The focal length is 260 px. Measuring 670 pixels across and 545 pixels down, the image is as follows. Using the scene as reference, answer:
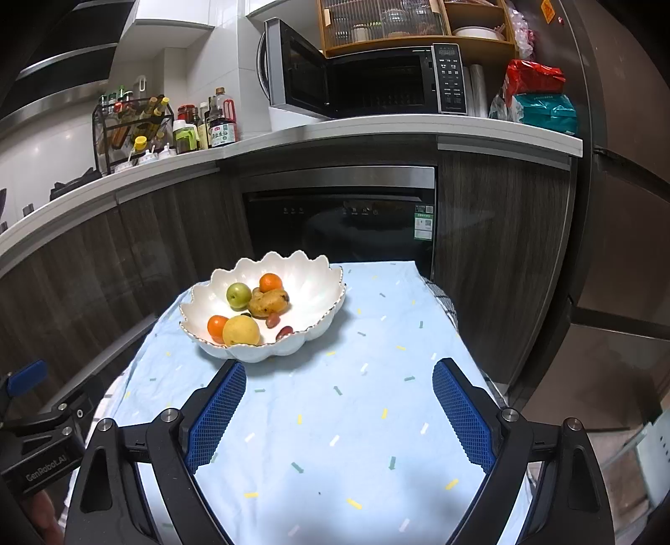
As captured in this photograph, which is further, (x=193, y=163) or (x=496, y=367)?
(x=496, y=367)

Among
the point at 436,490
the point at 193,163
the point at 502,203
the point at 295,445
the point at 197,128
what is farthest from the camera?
the point at 197,128

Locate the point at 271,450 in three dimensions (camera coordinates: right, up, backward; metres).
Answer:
(-0.071, -0.173, -0.231)

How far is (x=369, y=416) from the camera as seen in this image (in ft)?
0.866

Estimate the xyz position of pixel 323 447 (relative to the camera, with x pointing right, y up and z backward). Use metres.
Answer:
(-0.016, -0.166, -0.235)

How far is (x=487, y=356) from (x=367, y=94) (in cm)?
91.8

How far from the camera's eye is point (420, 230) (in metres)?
0.577

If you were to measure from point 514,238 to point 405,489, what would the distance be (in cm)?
53.7

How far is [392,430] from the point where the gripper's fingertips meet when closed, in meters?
0.171

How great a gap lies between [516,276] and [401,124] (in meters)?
0.432

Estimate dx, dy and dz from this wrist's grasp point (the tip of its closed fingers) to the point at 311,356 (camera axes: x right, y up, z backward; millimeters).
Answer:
(-39, -60, -231)

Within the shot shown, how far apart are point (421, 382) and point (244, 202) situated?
0.742 meters

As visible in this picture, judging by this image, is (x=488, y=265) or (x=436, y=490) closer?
(x=436, y=490)

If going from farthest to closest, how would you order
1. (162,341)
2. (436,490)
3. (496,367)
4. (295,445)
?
(496,367) → (162,341) → (295,445) → (436,490)

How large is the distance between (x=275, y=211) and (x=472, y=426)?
753 millimetres

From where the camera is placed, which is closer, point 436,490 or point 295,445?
point 436,490

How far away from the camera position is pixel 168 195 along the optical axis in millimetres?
558

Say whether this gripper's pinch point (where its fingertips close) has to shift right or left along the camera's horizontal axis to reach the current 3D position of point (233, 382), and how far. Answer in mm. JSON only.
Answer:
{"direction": "left", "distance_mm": 45}

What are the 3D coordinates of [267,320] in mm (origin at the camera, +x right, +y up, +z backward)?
(-116, -51, -412)

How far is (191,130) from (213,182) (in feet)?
0.975

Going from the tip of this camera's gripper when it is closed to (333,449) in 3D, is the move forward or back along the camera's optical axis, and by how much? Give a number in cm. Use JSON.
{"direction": "forward", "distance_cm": 10.2}

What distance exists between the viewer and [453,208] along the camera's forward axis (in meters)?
0.516

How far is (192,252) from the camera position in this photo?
0.677 meters

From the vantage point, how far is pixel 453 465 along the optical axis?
191 millimetres

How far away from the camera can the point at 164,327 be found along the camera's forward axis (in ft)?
1.396

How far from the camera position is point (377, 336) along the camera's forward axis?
1.253 feet

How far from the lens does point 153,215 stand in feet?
1.745
